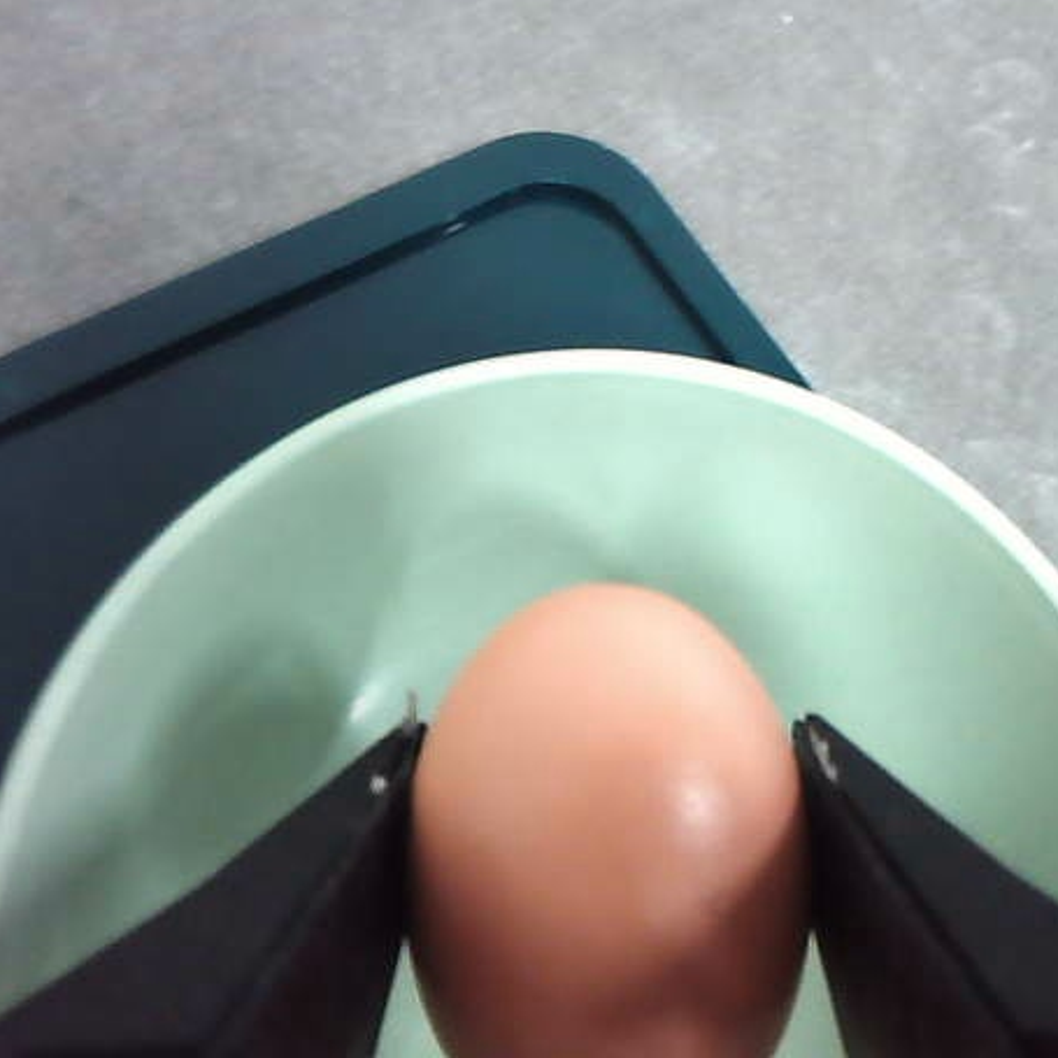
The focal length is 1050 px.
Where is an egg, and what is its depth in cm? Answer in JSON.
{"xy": [605, 861], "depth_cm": 9.7}
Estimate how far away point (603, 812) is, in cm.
9.9
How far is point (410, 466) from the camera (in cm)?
14.6
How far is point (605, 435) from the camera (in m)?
0.15
